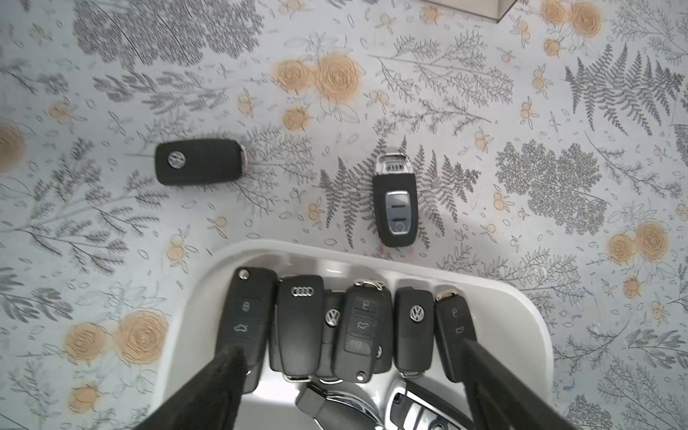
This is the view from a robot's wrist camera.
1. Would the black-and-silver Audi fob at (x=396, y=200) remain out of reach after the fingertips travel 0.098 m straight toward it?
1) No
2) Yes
2)
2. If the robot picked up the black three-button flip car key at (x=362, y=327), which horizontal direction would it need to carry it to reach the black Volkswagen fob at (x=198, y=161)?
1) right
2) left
2)
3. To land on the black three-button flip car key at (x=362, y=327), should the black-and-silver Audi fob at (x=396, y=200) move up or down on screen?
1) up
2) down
2)
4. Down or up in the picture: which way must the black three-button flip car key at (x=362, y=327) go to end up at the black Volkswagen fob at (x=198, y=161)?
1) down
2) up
2)
